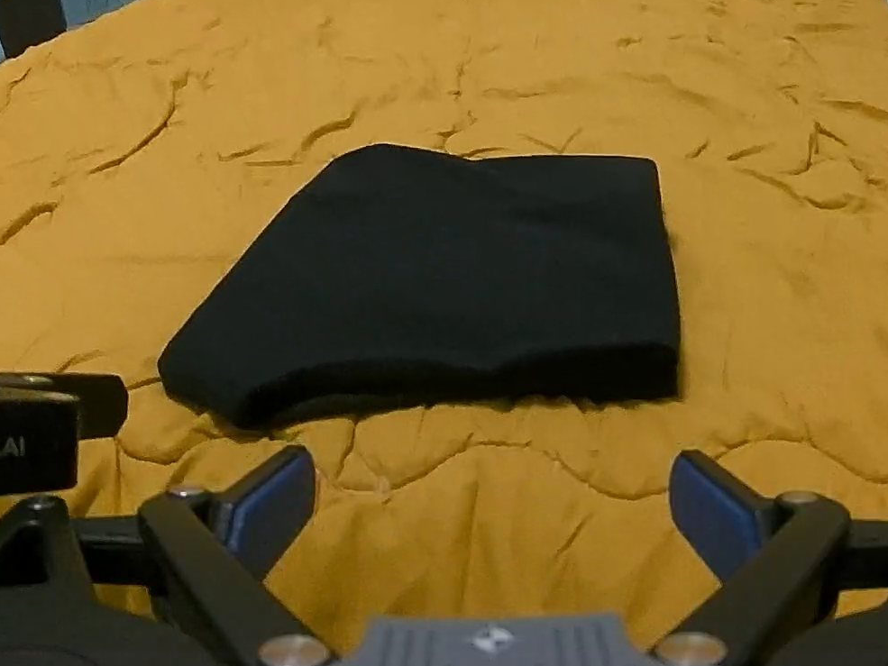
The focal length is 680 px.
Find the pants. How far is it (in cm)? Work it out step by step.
Location: (450, 278)
Edges: (206, 298), (673, 261)
Apparent size = sqrt((673 - 206)**2 + (298 - 261)**2) = 468 px
True size ~ 24.1 cm
Depth = focal length * true size / apparent size = 680 * 24.1 / 468 = 35.0 cm
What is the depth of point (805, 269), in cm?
35.0
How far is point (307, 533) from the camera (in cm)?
23.5
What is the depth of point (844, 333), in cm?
30.2
